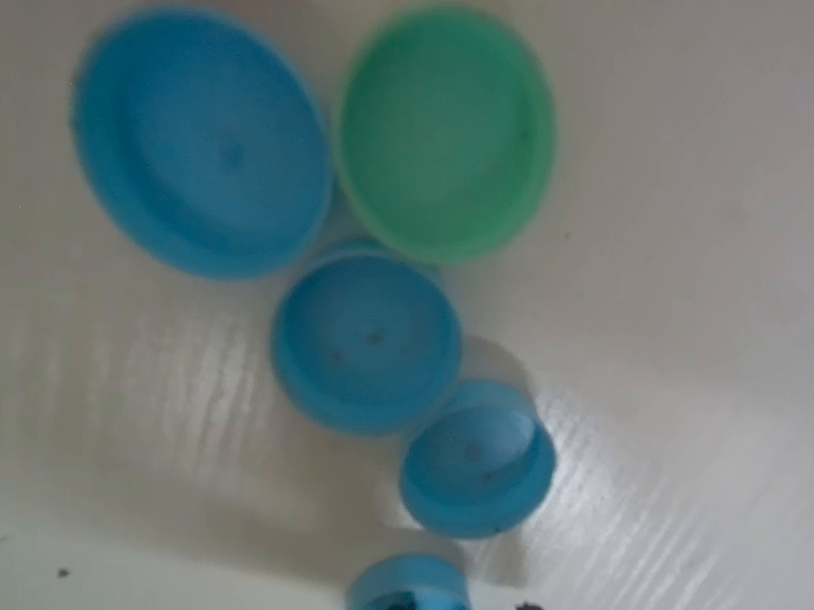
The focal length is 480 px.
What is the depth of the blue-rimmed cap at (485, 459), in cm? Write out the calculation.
Actual size ~ 2.8 cm
Endpoints: (424, 526), (533, 408)
Size in pixels = sqrt((533 - 424)**2 + (526 - 408)**2) = 161 px
Distance = focal length * actual size / size in pixels = 480 * 2.8 / 161 = 8.3 cm
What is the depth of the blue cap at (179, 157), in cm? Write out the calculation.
Actual size ~ 2.6 cm
Endpoints: (104, 208), (299, 78)
Size in pixels = sqrt((299 - 104)**2 + (208 - 78)**2) = 234 px
Distance = focal length * actual size / size in pixels = 480 * 2.6 / 234 = 5.3 cm
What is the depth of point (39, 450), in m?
0.072
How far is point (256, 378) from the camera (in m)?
0.073
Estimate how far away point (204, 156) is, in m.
0.056
